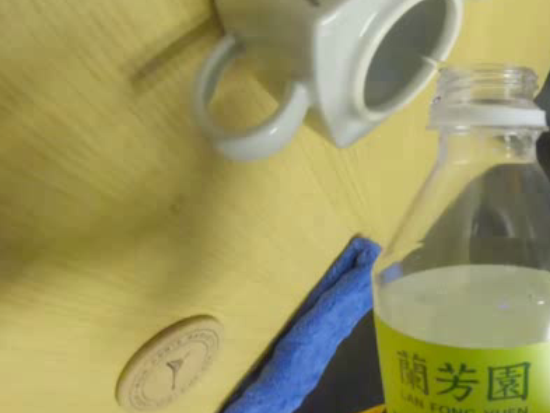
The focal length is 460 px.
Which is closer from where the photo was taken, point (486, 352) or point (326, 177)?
point (486, 352)

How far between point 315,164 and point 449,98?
0.828 ft

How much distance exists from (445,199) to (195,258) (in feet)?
0.790

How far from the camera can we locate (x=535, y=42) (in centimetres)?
51.9

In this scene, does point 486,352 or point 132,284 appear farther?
point 132,284

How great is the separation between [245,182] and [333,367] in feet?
1.388

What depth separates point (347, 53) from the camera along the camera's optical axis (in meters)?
0.150

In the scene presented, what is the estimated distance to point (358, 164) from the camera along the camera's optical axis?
40.6cm

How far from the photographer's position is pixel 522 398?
0.257ft

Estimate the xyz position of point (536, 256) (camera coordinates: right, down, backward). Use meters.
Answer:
(0.055, 0.012, -0.082)

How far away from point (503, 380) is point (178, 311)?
0.942 ft

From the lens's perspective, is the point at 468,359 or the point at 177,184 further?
the point at 177,184

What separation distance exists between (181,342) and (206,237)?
4.27 inches

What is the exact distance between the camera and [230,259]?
1.148 ft

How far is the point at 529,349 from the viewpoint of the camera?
0.077 m

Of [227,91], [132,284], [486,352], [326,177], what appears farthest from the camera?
[326,177]

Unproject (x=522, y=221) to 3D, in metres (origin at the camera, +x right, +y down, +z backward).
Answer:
(0.053, 0.004, -0.086)

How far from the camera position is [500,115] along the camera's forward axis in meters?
0.090

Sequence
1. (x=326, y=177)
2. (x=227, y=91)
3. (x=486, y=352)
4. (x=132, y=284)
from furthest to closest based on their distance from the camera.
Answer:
(x=326, y=177)
(x=132, y=284)
(x=227, y=91)
(x=486, y=352)

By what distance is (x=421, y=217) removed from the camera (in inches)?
3.97

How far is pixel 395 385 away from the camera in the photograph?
10.0 centimetres

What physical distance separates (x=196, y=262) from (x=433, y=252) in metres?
0.244

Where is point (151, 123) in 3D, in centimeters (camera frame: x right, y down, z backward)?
(-6.6, -4.4, -21.7)
